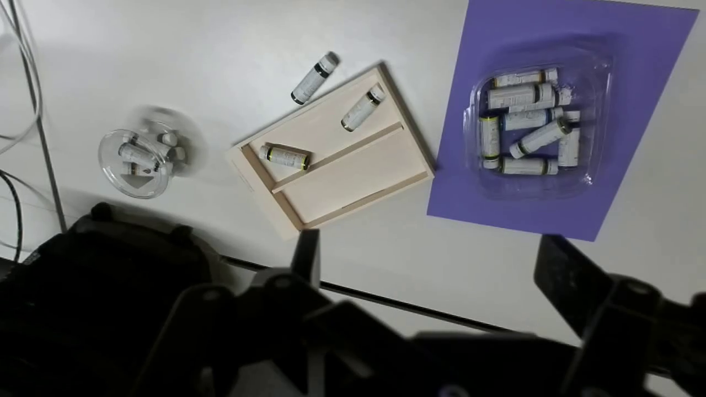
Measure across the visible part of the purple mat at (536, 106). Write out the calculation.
Actual span ≈ 26.3 cm
Endpoints: (450, 90), (645, 128)
Span in the image = √((645 − 450)² + (128 − 90)²) = 199 px
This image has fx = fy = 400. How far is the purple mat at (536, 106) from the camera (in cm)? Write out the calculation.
Distance from the camera = focal length × actual span ÷ span in the image = 400 × 26.3 ÷ 199 = 52.9 cm
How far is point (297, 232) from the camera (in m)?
0.695
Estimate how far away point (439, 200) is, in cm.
64.6
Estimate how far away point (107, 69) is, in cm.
64.2
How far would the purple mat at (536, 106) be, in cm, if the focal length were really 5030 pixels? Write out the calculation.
Distance from the camera = focal length × actual span ÷ span in the image = 5030 × 26.3 ÷ 199 = 664.8 cm
